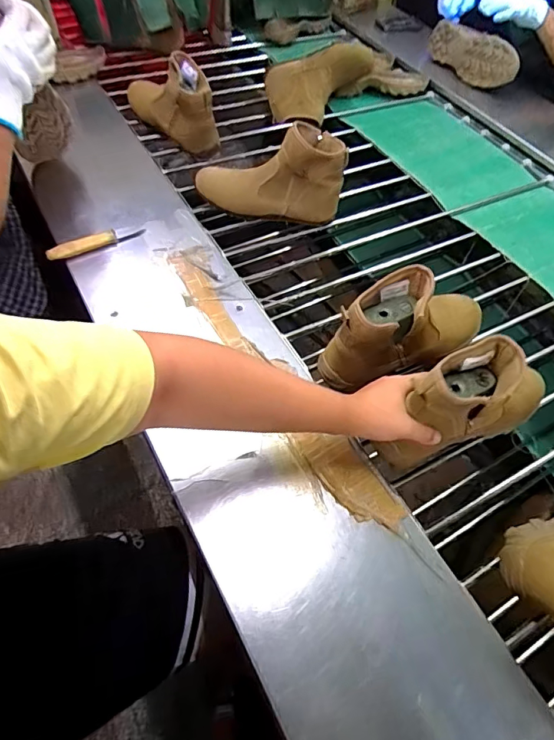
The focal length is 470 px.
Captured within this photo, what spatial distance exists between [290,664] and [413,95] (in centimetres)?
129.9

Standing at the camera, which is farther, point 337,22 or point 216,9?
point 337,22

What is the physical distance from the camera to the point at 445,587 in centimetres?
51.2

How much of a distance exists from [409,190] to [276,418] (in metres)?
0.769

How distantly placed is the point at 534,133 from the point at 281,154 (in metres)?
0.855

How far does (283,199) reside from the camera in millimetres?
863

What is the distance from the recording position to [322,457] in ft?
1.945

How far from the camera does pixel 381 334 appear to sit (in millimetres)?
579

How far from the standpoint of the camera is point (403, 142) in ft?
3.597

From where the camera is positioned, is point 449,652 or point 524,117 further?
point 524,117

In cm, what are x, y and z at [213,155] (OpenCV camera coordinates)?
(-14.2, -48.0, 104.3)

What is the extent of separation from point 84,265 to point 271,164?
375 millimetres

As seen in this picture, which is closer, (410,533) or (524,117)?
(410,533)

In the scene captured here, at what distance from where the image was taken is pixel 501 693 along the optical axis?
1.523 feet

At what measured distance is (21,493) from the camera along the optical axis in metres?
1.236

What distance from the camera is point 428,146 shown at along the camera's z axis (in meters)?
1.090

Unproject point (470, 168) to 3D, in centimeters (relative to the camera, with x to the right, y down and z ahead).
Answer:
(43.9, -45.8, 106.0)

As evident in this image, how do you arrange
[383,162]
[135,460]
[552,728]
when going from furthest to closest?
[135,460], [383,162], [552,728]

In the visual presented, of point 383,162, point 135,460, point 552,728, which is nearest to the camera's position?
point 552,728

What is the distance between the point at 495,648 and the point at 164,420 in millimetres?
417

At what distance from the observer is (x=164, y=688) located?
960 mm

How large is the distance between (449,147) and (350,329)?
0.766 meters

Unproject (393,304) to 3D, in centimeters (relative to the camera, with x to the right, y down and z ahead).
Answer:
(15.9, -8.8, 63.2)
